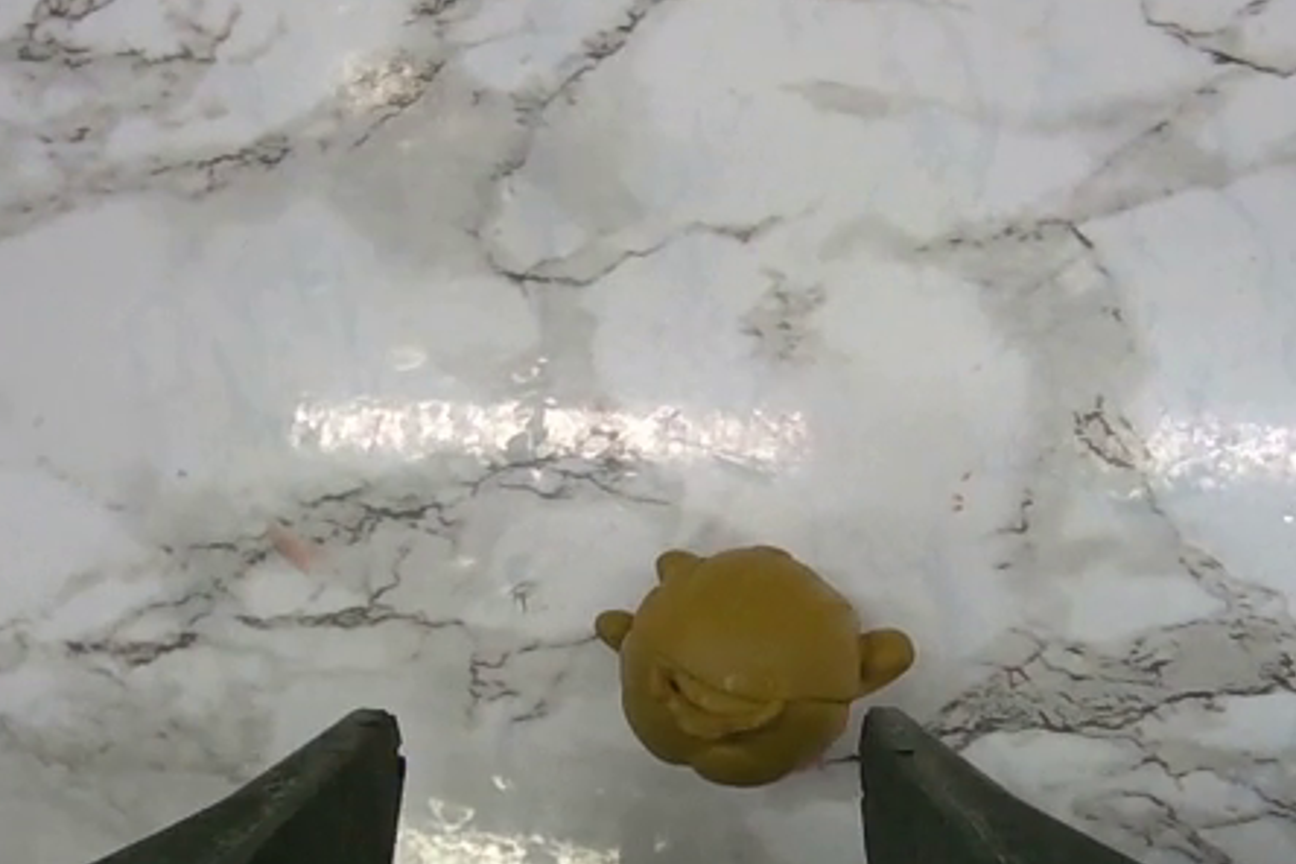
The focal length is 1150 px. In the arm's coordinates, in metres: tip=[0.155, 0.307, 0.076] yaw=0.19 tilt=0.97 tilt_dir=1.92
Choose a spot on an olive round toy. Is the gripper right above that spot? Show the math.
Olive round toy: at (745, 658)
Going straight down, the gripper lands at: (650, 739)
Offset right in the picture: about 0.014 m
Offset up in the picture: about 0.011 m
Picture right, in the arm's axes = (cos(yaw), sin(yaw)) = (cos(0.19), sin(0.19)) = (0.982, 0.189)
Picture up, in the arm's axes = (-sin(yaw), cos(yaw)) = (-0.189, 0.982)
Move = offset right * picture right + offset up * picture up = 0.014 * (0.982, 0.189) + 0.011 * (-0.189, 0.982) = (0.012, 0.013) m
Target = tip + move = (0.155, 0.307) + (0.012, 0.013) = (0.167, 0.320) m
Distance to move = sqrt(0.012^2 + 0.013^2) = 0.018 m
Lined up (within 0.02 m)? 0.018 < 0.02, so yes
